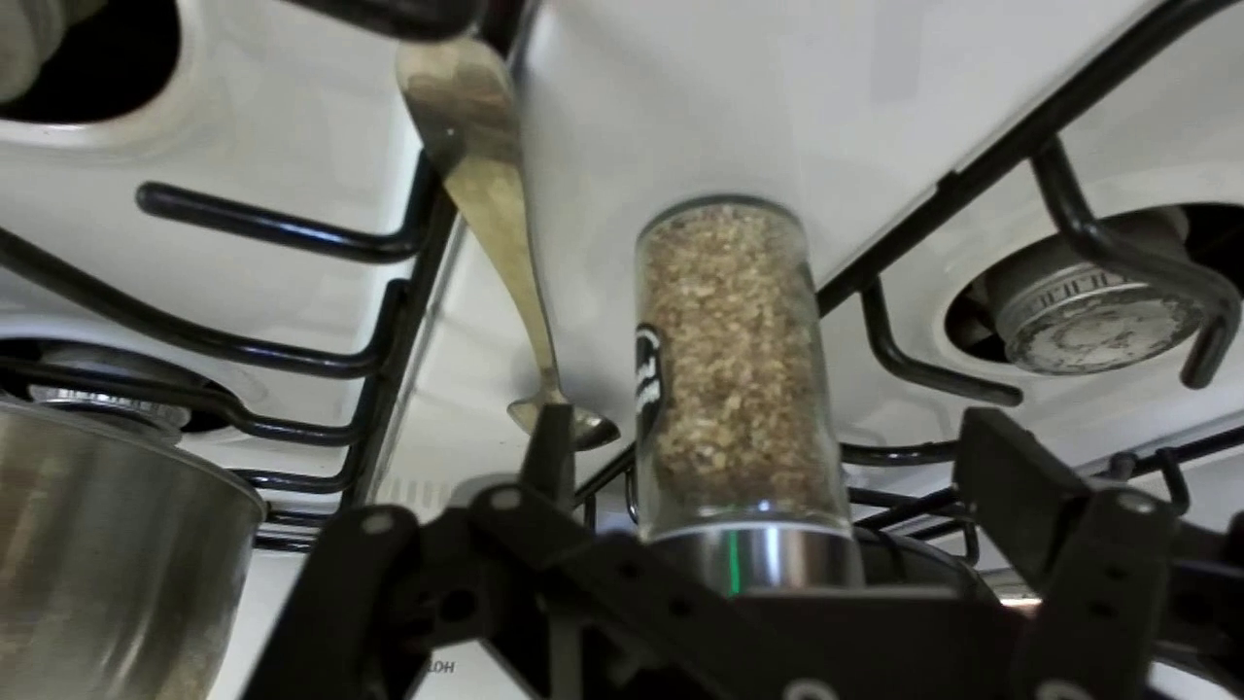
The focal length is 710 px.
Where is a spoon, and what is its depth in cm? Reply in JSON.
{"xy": [455, 84], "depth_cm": 13.6}
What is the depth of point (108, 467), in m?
0.219
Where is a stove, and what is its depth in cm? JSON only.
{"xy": [361, 304], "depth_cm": 24.2}
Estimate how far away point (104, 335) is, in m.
0.274
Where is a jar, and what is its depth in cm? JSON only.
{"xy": [741, 465], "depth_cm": 14.6}
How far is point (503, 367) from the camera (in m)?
0.251
